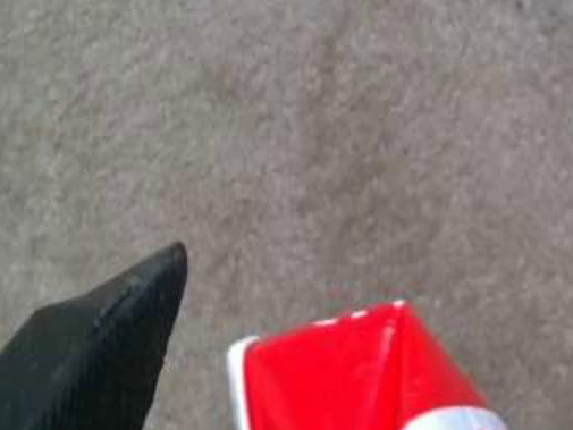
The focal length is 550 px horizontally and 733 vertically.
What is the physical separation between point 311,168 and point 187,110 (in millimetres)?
57

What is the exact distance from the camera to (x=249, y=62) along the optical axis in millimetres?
243

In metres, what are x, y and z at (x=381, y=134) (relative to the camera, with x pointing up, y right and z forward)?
(0.024, 0.039, 0.220)

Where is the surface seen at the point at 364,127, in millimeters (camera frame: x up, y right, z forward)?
(26, 33, 223)

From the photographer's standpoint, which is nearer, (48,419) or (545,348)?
(48,419)

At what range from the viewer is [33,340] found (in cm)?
9.3

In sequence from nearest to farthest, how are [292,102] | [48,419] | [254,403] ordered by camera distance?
[48,419] < [254,403] < [292,102]

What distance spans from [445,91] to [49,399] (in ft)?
0.583

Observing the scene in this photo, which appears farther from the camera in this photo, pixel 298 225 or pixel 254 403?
pixel 298 225

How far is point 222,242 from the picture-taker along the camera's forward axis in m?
0.223

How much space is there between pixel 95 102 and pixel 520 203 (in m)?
0.179

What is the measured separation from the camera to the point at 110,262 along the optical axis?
0.232 metres

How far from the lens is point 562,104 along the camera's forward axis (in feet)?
0.678

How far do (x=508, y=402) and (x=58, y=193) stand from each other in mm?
188

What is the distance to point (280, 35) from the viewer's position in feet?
0.796

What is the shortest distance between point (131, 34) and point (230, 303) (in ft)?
0.346

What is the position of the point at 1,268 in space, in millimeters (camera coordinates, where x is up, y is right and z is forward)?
(-16, -111, 242)

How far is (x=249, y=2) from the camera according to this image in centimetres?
25.1

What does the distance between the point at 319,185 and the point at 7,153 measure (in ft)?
0.439

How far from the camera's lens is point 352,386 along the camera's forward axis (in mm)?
158

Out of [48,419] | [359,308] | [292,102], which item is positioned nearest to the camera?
[48,419]

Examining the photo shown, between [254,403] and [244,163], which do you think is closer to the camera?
[254,403]

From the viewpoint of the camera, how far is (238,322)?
0.698 feet
